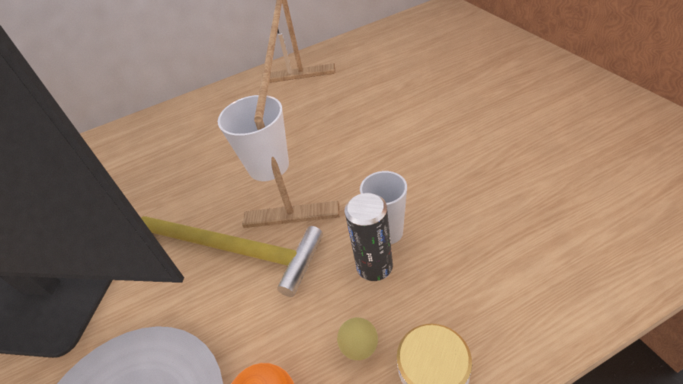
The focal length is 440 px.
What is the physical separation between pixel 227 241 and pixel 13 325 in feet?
1.087

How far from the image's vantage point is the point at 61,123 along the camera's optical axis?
1.264 ft

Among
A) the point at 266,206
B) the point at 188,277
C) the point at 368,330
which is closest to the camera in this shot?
the point at 368,330

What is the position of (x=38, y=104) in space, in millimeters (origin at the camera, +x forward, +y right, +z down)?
(372, -257, -74)

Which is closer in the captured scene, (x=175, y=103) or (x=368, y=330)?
(x=368, y=330)

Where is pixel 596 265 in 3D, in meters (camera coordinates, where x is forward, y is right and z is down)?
(0.592, 0.343, 0.099)

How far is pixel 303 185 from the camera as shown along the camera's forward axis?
77.9cm

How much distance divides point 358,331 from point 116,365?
330mm

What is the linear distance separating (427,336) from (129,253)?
37.2 cm

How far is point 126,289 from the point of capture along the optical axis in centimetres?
67.5

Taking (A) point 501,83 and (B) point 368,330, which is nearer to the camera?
(B) point 368,330

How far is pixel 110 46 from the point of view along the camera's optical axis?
92.1cm

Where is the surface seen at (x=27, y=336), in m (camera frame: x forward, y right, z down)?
(0.631, -0.452, 0.207)

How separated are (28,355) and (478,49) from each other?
3.316 ft

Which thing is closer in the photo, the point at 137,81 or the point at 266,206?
the point at 266,206

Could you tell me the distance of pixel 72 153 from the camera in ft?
1.353

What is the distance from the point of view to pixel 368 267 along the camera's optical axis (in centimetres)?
59.4

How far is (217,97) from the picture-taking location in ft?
3.348

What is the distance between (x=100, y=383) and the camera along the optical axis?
569 millimetres

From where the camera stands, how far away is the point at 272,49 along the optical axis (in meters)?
0.711

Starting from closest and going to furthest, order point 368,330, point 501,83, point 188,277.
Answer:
point 368,330, point 188,277, point 501,83

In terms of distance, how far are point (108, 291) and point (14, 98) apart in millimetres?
395

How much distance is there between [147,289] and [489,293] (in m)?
0.500
